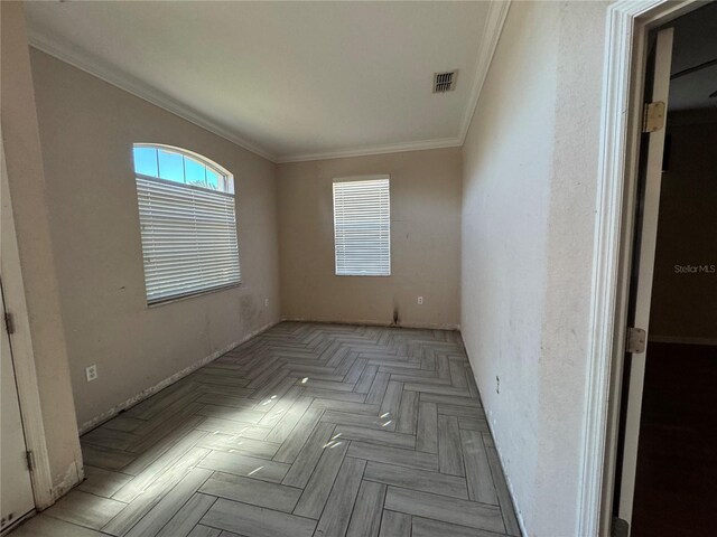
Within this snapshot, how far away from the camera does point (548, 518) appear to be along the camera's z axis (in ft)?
3.53

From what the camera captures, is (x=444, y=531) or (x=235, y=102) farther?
(x=235, y=102)

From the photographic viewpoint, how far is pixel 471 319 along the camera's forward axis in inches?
115

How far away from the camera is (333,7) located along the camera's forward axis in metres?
1.58

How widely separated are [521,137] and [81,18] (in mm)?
2549

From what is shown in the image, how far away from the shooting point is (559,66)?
929 mm

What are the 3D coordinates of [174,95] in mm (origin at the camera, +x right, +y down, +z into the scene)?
(-1657, -1557, 2516)

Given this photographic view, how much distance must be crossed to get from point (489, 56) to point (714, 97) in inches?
107

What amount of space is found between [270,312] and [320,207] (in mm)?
1826

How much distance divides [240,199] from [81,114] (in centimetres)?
174

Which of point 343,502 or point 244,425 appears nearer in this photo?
point 343,502

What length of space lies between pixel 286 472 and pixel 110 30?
9.46 feet

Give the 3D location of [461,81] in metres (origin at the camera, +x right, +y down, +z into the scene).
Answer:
(0.85, -1.56, 2.33)

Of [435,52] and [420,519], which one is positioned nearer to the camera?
[420,519]

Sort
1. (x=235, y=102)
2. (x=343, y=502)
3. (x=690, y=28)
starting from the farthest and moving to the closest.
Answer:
(x=235, y=102)
(x=690, y=28)
(x=343, y=502)

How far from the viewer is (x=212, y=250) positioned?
3.22 m

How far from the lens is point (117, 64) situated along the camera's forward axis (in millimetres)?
2057

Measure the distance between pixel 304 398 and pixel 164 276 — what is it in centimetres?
173

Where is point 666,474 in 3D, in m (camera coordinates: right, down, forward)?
(1.67, 1.12, 1.52)

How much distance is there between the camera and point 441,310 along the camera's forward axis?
4.09 meters

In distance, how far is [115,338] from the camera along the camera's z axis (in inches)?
87.4

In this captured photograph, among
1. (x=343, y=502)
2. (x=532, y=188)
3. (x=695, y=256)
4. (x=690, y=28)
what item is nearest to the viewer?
(x=532, y=188)

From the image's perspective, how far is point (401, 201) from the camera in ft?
13.4
